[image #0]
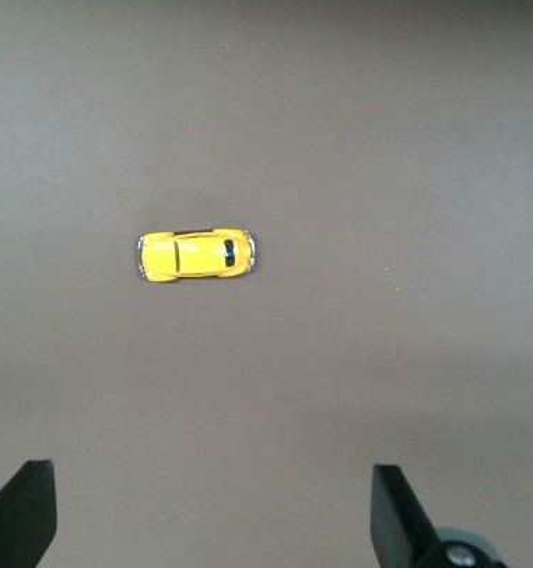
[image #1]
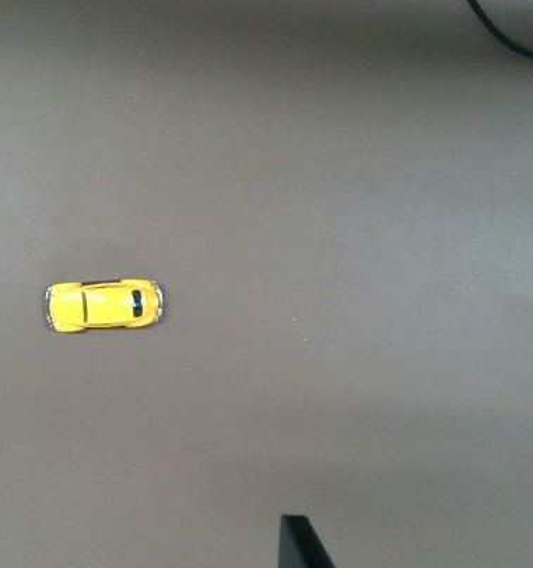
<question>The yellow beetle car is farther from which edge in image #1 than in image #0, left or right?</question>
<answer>right</answer>
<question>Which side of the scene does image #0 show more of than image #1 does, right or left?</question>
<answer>left</answer>
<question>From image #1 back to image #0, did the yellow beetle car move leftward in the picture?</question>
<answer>no</answer>
